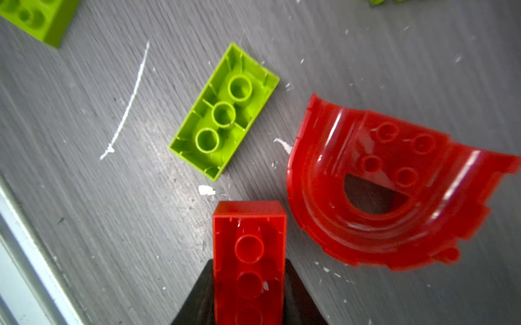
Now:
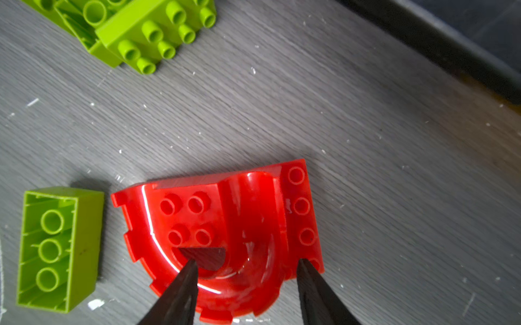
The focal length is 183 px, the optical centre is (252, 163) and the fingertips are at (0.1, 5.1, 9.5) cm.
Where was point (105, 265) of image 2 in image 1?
[234, 160]
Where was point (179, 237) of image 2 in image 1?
[378, 166]
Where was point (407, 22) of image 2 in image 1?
out of view
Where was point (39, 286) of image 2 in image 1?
[195, 142]
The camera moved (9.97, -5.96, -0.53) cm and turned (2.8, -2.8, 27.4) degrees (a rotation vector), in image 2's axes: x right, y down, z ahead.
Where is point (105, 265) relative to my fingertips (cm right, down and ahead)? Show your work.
Match in image 1: (234, 160)
Lens distortion: small
With the camera's turn undone = (234, 160) rotated by (-2.8, 2.8, -27.4) degrees = (245, 175)
Shift in x = 245 - 105 = 140 px
Pixels from centre = 245 - 252 = -7 px
Depth = (focal length · move right - pixels from centre · move ahead) / shift = (183 · 9.97 - (-7) · (-0.53)) / 140 = (1824.51 - 3.71) / 140 = 1820.8 / 140 = 13.0 cm
Right of the camera ≈ -10.5 cm
Down from the camera ≈ 6.8 cm
Offset = (right, down, depth) - fingertips = (-10.5, 6.8, 13.0) - (0.1, 5.1, 9.5) = (-10.6, 1.7, 3.5) cm
Would the fingertips close on that exact spot? no
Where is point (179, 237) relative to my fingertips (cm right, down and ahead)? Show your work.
Match in image 1: (378, 166)
Lens distortion: small
With the camera's turn undone = (378, 166) rotated by (-2.8, 2.8, -27.4) degrees = (379, 113)
Shift in x = 379 - 179 = 200 px
Pixels from centre = 379 - 252 = 127 px
Depth = (focal length · move right - pixels from centre · move ahead) / shift = (183 · 9.97 - 127 · (-0.53)) / 200 = (1824.51 - (-67.31)) / 200 = 1891.82 / 200 = 9.5 cm
Right of the camera ≈ -3.8 cm
Down from the camera ≈ 3.6 cm
Offset = (right, down, depth) - fingertips = (-3.8, 3.6, 9.5) - (0.1, 5.1, 9.5) = (-3.9, -1.5, 0.0) cm
Would the fingertips close on that exact spot? maybe
